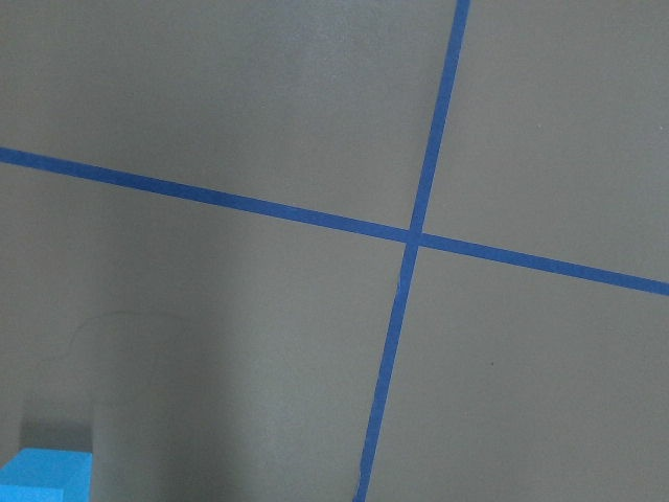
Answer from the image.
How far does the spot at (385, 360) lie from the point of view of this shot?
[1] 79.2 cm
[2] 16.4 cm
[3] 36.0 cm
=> 3
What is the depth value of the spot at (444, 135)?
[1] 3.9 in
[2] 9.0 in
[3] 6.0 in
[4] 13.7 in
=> 4
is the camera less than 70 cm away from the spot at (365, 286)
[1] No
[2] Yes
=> 2
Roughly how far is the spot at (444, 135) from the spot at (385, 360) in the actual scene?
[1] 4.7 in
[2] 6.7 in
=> 2
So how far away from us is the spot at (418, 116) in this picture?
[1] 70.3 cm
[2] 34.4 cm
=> 2
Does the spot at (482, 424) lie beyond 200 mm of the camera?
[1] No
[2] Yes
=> 2
